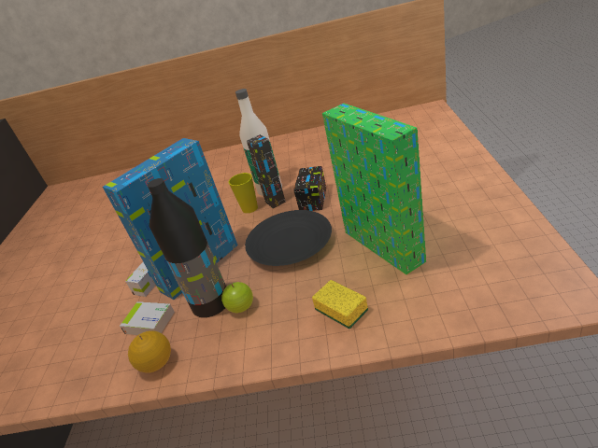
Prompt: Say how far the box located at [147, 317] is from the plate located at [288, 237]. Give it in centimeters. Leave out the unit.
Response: 37

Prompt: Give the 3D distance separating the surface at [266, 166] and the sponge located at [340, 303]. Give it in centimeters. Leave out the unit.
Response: 47

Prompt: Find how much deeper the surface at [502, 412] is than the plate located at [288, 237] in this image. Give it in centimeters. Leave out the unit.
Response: 18

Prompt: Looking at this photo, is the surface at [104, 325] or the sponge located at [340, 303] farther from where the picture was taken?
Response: surface at [104, 325]

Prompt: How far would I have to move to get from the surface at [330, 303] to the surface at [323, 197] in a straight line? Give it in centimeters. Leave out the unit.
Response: 42

